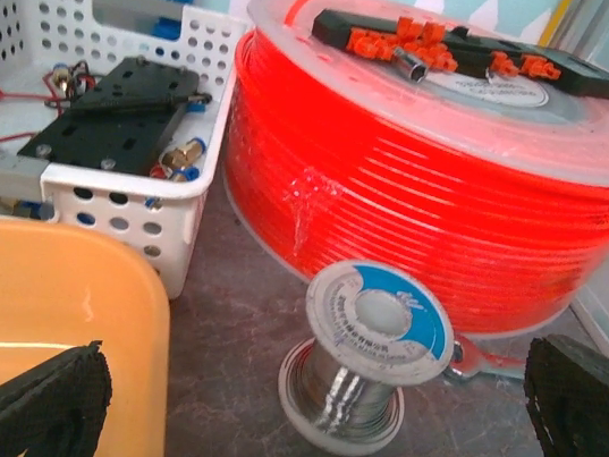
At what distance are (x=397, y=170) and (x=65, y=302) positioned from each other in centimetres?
15.9

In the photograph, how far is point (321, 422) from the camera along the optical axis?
0.20m

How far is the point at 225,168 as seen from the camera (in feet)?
1.06

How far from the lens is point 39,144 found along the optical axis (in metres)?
0.26

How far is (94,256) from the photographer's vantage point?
6.80 inches

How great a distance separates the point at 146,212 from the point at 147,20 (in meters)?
0.30

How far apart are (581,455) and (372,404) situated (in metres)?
0.12

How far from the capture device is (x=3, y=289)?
178 mm

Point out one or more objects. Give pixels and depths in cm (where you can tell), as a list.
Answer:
- big red spool (440, 180): 20.6 cm
- white basket (128, 209): 18.8 cm
- small wire reel (372, 322)

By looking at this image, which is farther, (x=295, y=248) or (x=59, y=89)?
(x=59, y=89)

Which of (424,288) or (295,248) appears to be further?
(295,248)

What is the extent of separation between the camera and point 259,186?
27.1 cm

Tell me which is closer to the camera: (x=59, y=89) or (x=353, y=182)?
(x=353, y=182)

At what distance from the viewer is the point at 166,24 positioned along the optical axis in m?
0.40

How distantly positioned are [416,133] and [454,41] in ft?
0.44

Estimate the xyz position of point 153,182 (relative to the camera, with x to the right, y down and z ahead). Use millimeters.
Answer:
(-61, -19, 177)

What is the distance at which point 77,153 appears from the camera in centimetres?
26.5

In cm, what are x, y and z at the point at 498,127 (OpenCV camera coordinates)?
(9.9, -5.1, 22.3)
